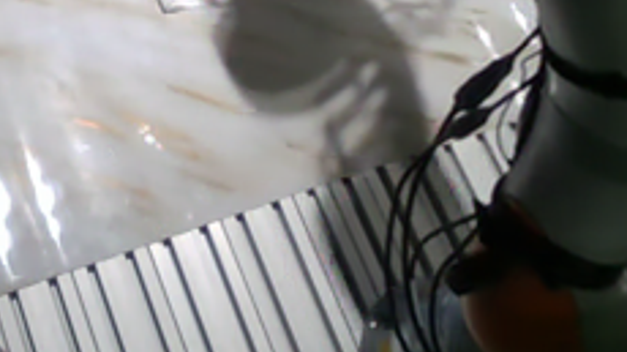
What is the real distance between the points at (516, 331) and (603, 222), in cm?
11.8
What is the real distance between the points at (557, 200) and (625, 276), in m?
0.078
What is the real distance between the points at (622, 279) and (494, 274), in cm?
9.3
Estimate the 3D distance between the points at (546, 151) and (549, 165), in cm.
1.0
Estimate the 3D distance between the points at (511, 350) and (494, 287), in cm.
5.1
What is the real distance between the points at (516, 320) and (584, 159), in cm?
14.7
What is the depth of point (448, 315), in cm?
101.1
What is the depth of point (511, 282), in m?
0.948
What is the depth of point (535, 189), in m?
0.932
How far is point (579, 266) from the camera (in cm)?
91.5
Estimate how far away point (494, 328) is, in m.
0.963
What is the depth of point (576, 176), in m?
0.899
